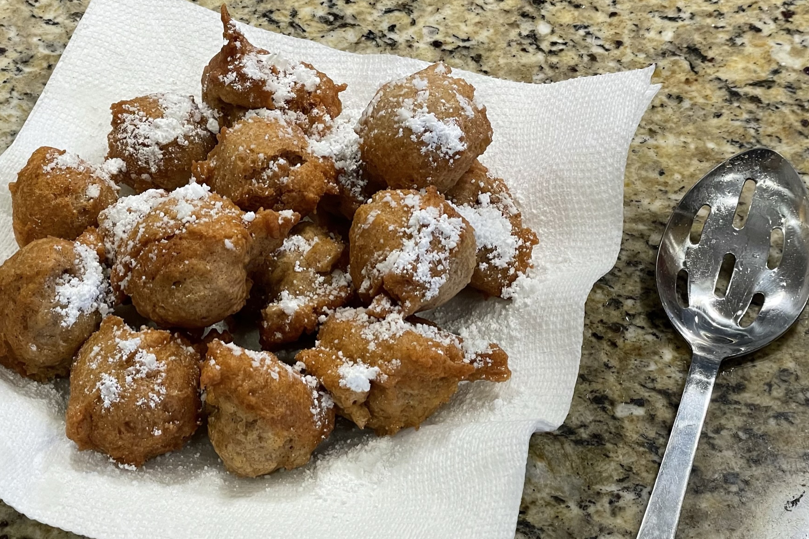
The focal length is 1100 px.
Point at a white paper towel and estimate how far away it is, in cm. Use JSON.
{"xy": [354, 475], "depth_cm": 38.9}
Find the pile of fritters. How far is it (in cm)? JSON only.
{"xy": [257, 257], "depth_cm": 41.1}
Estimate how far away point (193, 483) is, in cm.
39.1
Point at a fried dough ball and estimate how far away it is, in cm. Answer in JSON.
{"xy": [391, 367], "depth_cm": 38.2}
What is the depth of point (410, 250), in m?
0.390
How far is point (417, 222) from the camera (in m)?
0.394
